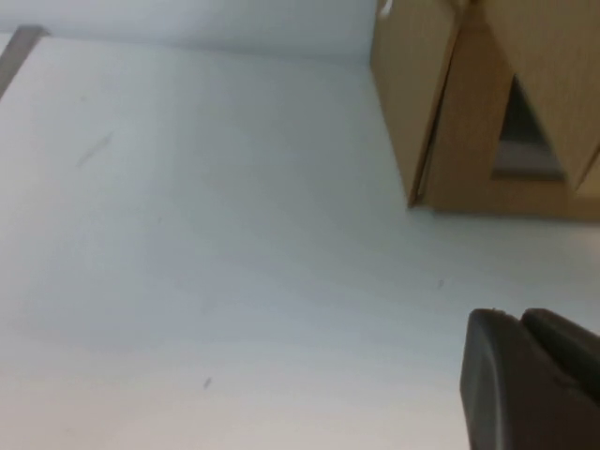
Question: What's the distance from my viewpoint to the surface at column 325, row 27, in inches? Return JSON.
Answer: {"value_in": 23.0}

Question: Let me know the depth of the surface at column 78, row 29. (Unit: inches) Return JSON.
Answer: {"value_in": 22.7}

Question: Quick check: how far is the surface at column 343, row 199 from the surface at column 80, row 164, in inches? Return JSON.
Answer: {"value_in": 8.2}

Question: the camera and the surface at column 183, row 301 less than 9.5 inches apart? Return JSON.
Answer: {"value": false}

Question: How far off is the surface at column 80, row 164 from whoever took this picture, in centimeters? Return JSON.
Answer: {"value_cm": 45.0}

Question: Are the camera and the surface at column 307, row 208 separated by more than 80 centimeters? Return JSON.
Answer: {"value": false}

